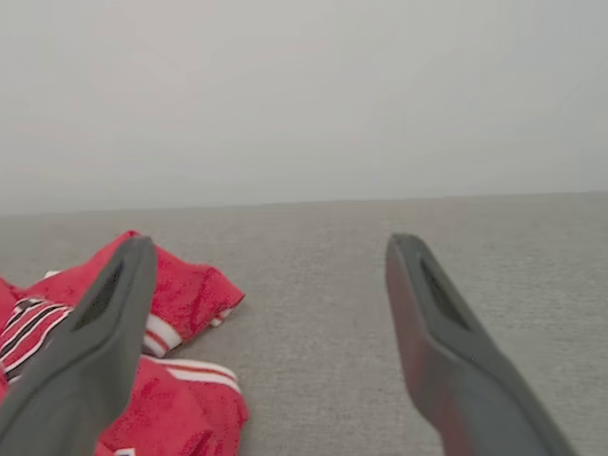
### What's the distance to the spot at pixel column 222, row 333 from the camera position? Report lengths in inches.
14 in

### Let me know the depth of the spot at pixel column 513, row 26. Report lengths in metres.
0.54 m

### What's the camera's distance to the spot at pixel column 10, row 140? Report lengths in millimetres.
677 mm

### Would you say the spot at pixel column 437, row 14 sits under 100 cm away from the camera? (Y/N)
Y

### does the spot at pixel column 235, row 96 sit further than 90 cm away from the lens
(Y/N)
N

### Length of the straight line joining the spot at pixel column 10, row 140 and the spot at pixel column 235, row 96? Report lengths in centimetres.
30 cm

